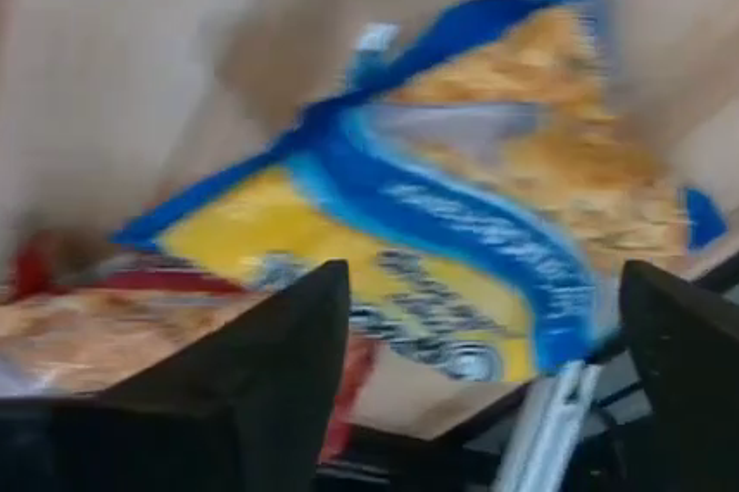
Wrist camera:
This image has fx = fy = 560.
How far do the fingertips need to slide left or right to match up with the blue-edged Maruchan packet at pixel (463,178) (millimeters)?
left by 4 millimetres
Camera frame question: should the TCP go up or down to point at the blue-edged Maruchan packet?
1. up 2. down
1.
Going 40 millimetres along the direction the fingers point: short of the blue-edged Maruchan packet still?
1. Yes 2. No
2.
